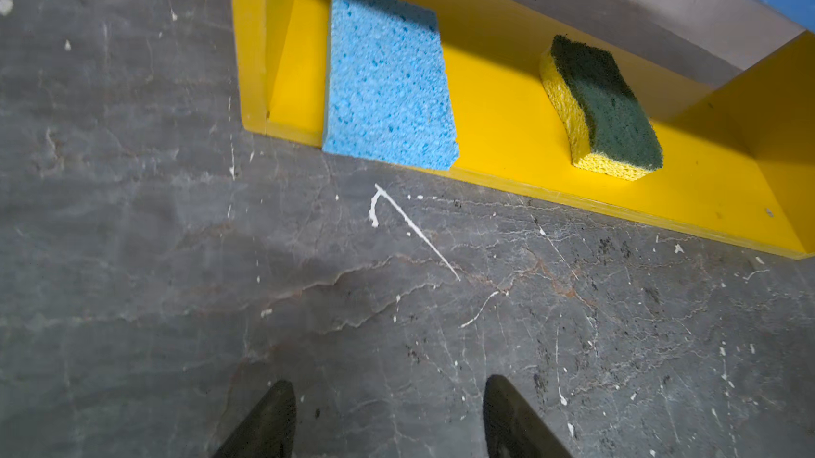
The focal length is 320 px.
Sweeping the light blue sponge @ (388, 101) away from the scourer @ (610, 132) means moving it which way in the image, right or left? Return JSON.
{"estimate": "left"}

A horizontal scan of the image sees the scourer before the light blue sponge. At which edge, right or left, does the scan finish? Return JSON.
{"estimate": "left"}

